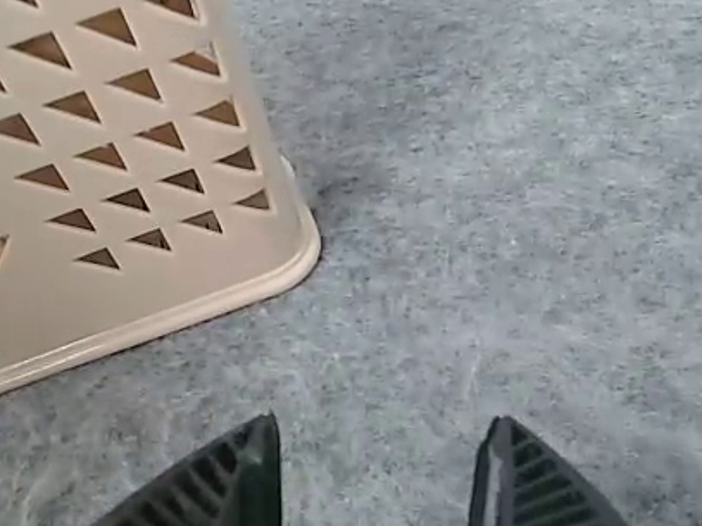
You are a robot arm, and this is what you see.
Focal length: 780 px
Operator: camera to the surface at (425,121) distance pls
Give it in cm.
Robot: 29.0cm.
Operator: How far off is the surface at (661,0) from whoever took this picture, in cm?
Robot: Roughly 30.6cm.
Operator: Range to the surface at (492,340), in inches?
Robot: I'd say 8.2in.
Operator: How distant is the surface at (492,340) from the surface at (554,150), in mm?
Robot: ~86mm
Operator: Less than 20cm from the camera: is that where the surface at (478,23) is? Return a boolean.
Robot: False
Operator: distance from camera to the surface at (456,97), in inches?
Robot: Somewhere near 11.6in.
